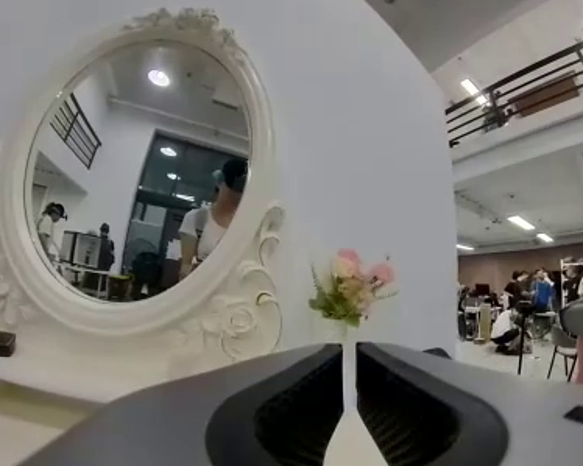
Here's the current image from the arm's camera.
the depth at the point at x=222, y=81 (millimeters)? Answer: 515
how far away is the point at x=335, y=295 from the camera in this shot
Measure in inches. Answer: 16.2
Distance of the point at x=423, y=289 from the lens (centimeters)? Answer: 67.7
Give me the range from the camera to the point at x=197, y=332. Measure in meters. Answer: 0.413
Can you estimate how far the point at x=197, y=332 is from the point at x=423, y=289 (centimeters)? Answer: 65.2
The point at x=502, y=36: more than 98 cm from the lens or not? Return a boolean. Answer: true
